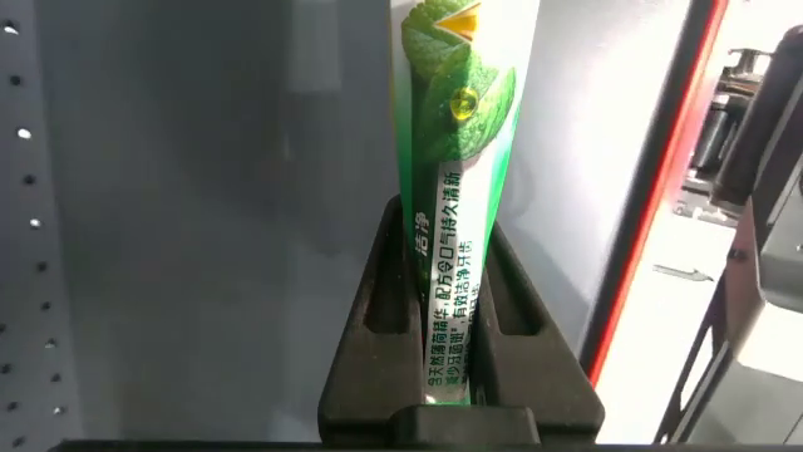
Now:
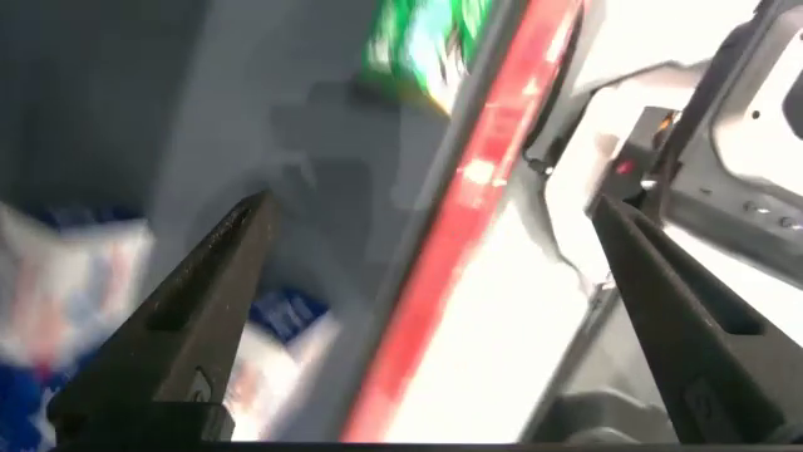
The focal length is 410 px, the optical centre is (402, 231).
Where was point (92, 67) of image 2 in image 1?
[171, 349]
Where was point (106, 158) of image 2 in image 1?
[210, 423]
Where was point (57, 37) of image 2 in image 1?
[128, 327]
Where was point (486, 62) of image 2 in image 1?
[595, 306]
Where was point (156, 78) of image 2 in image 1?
[239, 351]
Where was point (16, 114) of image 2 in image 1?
[113, 399]
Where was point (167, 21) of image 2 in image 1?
[235, 300]
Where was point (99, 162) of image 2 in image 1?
[205, 427]
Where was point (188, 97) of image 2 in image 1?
[277, 364]
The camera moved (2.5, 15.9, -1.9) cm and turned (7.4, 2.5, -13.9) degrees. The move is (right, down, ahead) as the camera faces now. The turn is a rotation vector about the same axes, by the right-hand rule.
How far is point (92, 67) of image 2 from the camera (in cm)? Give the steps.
Match in image 1: (171, 349)
Lens distortion: small
With the camera's turn undone = (171, 349) rotated by (-7.4, -2.5, 13.9) degrees = (107, 346)
Parallax in y = 346 − 67 = 279 px
Pixels from centre = 346 − 231 = 115 px
Depth = (focal length × move down − pixels from centre × move ahead) ÷ parallax = (410 × 15.9 − 115 × (-1.9)) ÷ 279 = (6519 − (-218.5)) ÷ 279 = 6737.5 ÷ 279 = 24.1 cm
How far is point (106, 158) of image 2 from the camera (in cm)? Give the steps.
Match in image 1: (210, 423)
Lens distortion: small
With the camera's turn undone = (210, 423) rotated by (-7.4, -2.5, 13.9) degrees = (123, 437)
Parallax in y = 437 − 158 = 279 px
Pixels from centre = 437 − 231 = 206 px
Depth = (focal length × move down − pixels from centre × move ahead) ÷ parallax = (410 × 15.9 − 206 × (-1.9)) ÷ 279 = (6519 − (-391.4)) ÷ 279 = 6910.4 ÷ 279 = 24.8 cm
